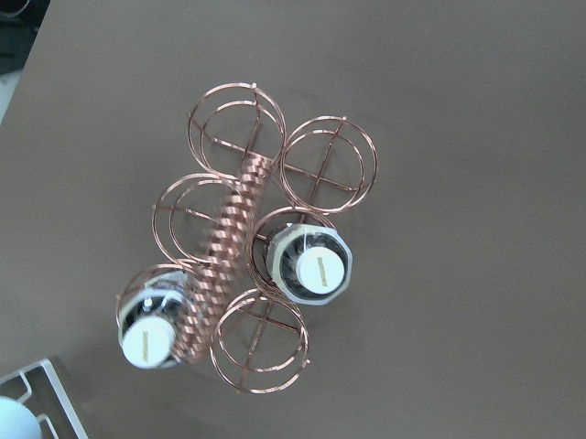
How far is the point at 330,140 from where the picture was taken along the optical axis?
1.618ft

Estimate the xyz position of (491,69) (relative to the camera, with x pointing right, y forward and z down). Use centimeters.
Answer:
(23.2, 49.8, -18.0)

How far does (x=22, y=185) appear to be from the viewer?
484 mm

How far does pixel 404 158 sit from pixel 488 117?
11.1 cm

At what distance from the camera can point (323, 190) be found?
493 mm

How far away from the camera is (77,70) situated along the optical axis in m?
0.49

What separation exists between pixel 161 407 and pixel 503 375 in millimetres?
398

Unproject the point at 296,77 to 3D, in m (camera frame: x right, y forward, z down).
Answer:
(0.003, 0.492, -0.167)

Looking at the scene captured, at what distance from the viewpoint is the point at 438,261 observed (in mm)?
496

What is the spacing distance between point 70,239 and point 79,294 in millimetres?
65

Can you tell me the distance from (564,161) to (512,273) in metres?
0.15

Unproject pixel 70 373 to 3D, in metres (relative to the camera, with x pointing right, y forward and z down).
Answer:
(-0.255, 0.486, 0.174)

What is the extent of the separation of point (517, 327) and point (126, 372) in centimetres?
45.6

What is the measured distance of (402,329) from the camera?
0.49 meters

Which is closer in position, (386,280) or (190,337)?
(190,337)

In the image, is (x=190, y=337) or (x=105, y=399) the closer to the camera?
(x=190, y=337)

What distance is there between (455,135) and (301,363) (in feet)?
1.05

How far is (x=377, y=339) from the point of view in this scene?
1.621 ft

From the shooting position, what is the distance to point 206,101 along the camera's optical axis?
0.49 metres

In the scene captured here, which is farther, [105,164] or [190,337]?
[105,164]

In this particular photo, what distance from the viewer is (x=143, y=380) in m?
0.49
